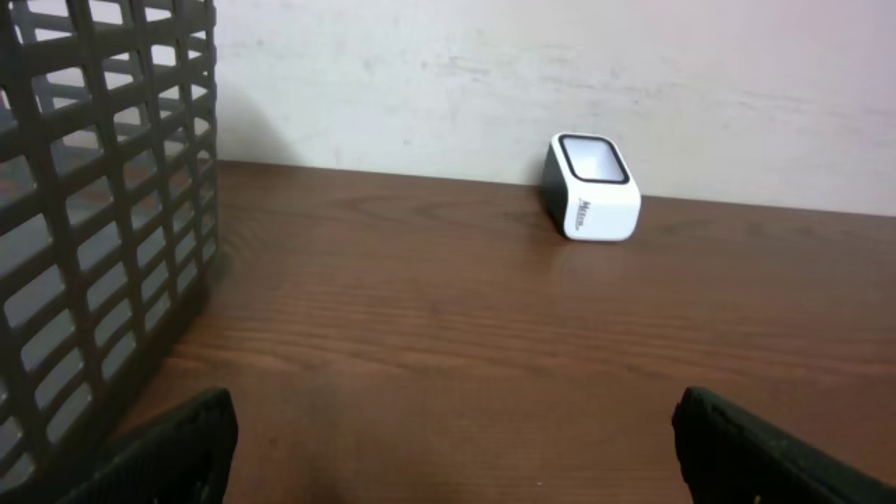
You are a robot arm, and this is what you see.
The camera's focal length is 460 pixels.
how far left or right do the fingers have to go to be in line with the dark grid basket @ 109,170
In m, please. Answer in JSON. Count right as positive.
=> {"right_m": -0.147}
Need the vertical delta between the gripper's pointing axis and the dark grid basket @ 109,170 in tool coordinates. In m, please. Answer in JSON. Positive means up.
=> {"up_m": 0.019}
